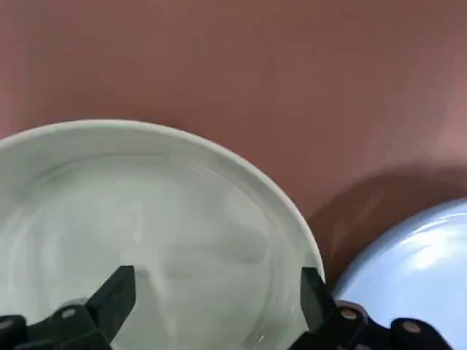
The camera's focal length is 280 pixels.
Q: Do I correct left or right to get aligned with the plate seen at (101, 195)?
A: Left
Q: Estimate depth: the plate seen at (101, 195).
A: 14.0 cm
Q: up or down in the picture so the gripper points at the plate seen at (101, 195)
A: Up
